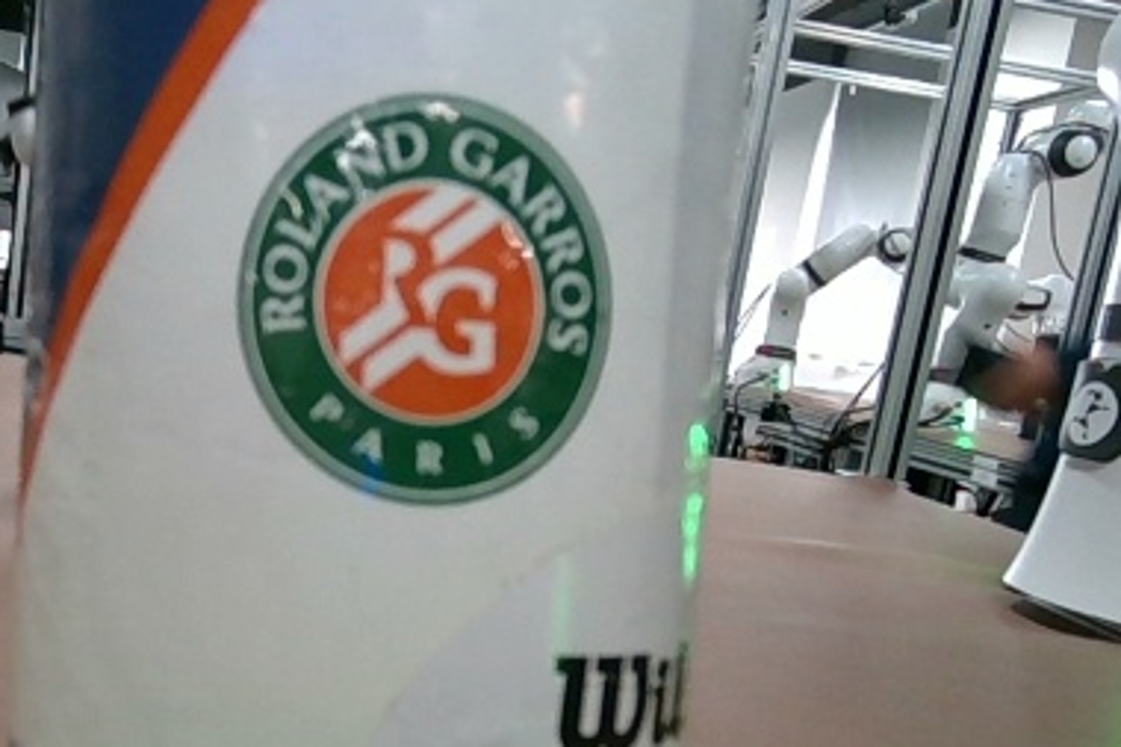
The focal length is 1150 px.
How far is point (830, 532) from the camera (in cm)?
88.7
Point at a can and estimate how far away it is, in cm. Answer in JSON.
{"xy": [396, 51], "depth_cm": 8.3}
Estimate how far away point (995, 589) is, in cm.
73.7
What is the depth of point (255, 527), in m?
0.087
